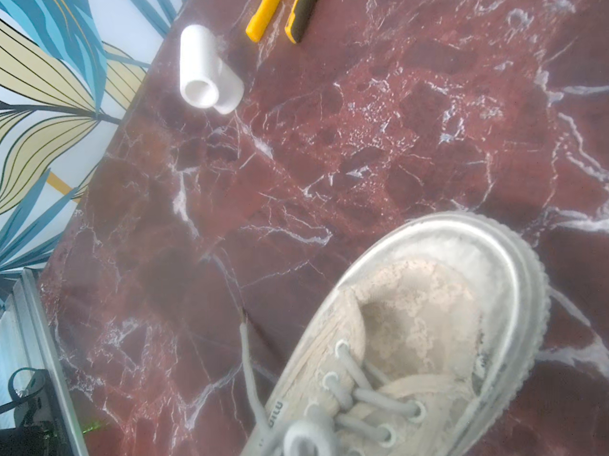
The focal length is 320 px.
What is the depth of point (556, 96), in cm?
17.9
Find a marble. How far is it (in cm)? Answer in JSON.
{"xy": [574, 111], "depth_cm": 17.3}
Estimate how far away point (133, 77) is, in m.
0.51
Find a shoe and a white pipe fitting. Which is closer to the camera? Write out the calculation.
Shoe: pixel (411, 361), depth ≈ 15.5 cm
White pipe fitting: pixel (210, 83), depth ≈ 28.9 cm
Comparison: 15.5 < 28.9
Closer to the camera: shoe
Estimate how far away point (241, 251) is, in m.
0.28
